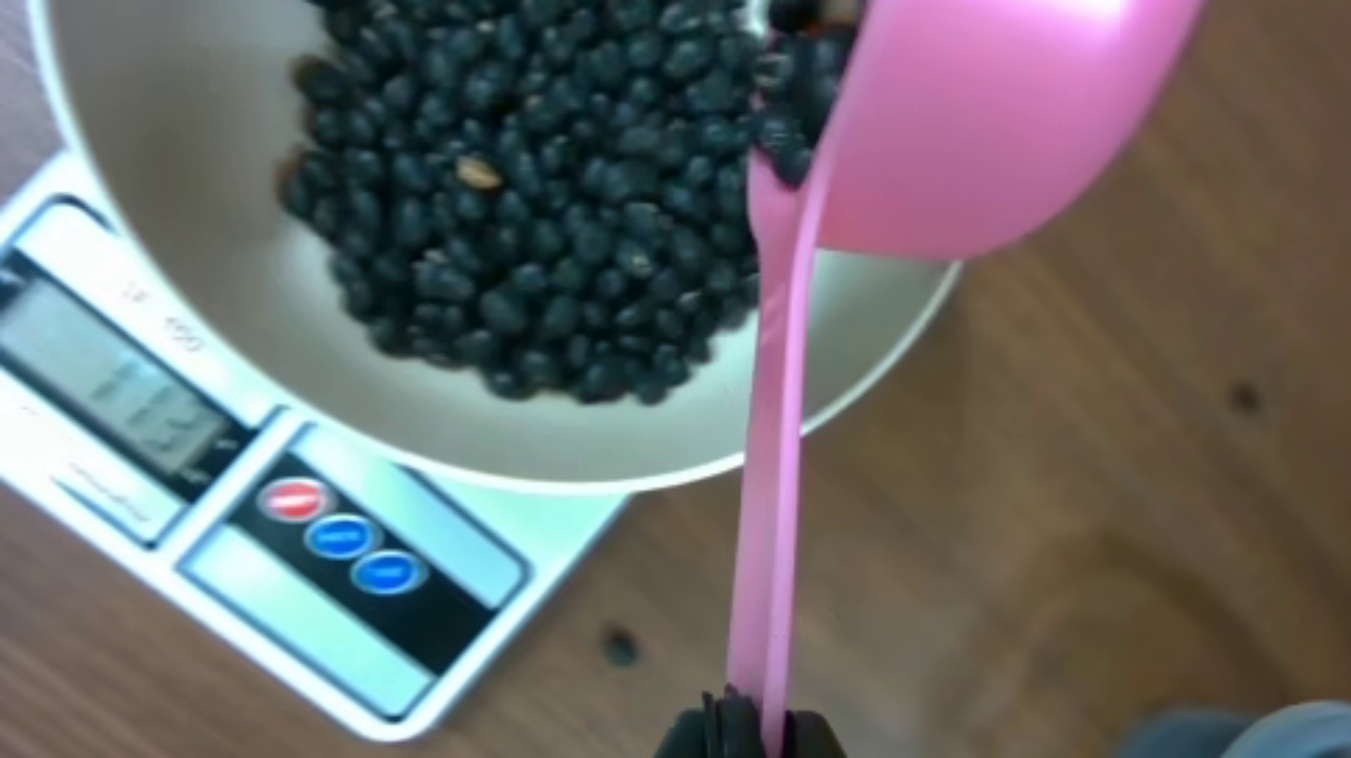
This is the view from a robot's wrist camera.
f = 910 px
Input: In normalised coordinates running from -1 at the left edge to +1 at the right edge, is the white bowl located at (171, 20)'s horizontal coordinate positive or negative?
Output: Negative
Input: Imagine arms parked at each side of the frame. Which arm, left or right, would need to stretch more to reach the scale located at (369, 569)?
Output: Right
